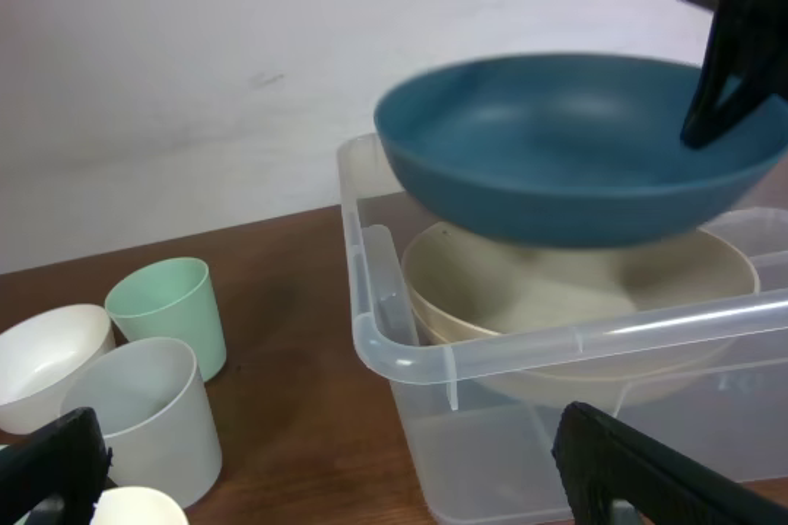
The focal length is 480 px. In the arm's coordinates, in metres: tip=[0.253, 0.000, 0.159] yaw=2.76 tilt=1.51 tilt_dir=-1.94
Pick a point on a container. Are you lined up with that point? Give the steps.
Container: at (724, 417)
Going straight down, the gripper lands: below the picture
Gap right in the picture ≈ 0.147 m
Gap up in the picture ≈ 0.074 m
Picture right, in the arm's axes = (cos(yaw), sin(yaw)) = (cos(2.76), sin(2.76)) = (-0.928, 0.372)
Picture up, in the arm's axes = (-sin(yaw), cos(yaw)) = (-0.372, -0.928)
Move = gap right × picture right + gap up × picture up = 0.147 × (-0.928, 0.372) + 0.074 × (-0.372, -0.928) = (-0.164, -0.014) m
Goal = tip + move = (0.253, 0.000) + (-0.164, -0.014) = (0.089, -0.014) m
Distance to move = √((-0.164)² + (-0.014)²) = 0.165 m
Lined up (within 0.02 m)? 0.165 ≥ 0.02, so no
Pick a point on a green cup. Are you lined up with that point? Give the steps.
Green cup: at (153, 315)
Going straight down, the gripper lands: below the picture
Gap right in the picture ≈ -0.140 m
Gap up in the picture ≈ 0.191 m
Picture right, in the arm's axes = (cos(yaw), sin(yaw)) = (cos(2.76), sin(2.76)) = (-0.928, 0.372)
Picture up, in the arm's axes = (-sin(yaw), cos(yaw)) = (-0.372, -0.928)
Move = gap right × picture right + gap up × picture up = -0.140 × (-0.928, 0.372) + 0.191 × (-0.372, -0.928) = (0.059, -0.229) m
Goal = tip + move = (0.253, 0.000) + (0.059, -0.229) = (0.312, -0.229) m
Distance to move = √(0.059² + (-0.229)²) = 0.236 m
Lined up (within 0.02 m)? 0.236 ≥ 0.02, so no
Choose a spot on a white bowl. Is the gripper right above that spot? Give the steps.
White bowl: at (10, 385)
Going straight down, the gripper lands: below the picture
Gap right in the picture ≈ -0.306 m
Gap up in the picture ≈ 0.224 m
Picture right, in the arm's axes = (cos(yaw), sin(yaw)) = (cos(2.76), sin(2.76)) = (-0.928, 0.372)
Picture up, in the arm's axes = (-sin(yaw), cos(yaw)) = (-0.372, -0.928)
Move = gap right × picture right + gap up × picture up = -0.306 × (-0.928, 0.372) + 0.224 × (-0.372, -0.928) = (0.201, -0.322) m
Goal = tip + move = (0.253, 0.000) + (0.201, -0.322) = (0.454, -0.322) m
Distance to move = √(0.201² + (-0.322)²) = 0.380 m
Lined up (within 0.02 m)? 0.380 ≥ 0.02, so no
